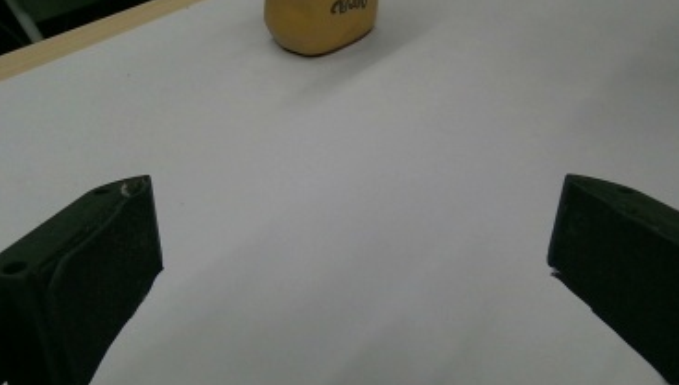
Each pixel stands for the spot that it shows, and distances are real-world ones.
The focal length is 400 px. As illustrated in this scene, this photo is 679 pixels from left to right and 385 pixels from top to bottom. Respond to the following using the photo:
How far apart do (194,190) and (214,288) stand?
0.198ft

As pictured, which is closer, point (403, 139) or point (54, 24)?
point (403, 139)

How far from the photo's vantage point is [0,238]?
18.5cm

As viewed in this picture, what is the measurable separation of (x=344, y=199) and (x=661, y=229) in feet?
0.44

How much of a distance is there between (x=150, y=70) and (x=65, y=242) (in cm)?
26.0

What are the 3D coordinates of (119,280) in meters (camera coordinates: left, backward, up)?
(0.042, -0.074, -0.017)

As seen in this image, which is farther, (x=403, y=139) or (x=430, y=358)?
(x=403, y=139)

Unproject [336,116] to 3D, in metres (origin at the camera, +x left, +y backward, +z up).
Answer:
(0.002, -0.238, 0.045)

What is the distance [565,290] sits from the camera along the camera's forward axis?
15.8 centimetres

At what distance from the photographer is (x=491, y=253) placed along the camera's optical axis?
0.560ft

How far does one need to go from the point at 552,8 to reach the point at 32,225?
38.3 cm

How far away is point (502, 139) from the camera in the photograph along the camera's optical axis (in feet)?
0.72

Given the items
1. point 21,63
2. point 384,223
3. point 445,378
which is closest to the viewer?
point 445,378

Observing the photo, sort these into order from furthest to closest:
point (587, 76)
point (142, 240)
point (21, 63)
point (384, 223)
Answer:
1. point (21, 63)
2. point (587, 76)
3. point (384, 223)
4. point (142, 240)

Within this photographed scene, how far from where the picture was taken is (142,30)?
0.33 m

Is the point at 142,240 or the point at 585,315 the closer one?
the point at 142,240

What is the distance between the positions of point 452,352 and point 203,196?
0.440ft

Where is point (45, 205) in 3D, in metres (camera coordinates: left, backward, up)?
(0.151, -0.199, -0.007)

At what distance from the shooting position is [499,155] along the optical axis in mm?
210

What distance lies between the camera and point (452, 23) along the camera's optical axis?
0.31 metres

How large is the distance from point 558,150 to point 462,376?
0.13 metres

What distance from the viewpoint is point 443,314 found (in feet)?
0.50

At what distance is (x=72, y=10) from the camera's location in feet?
4.38
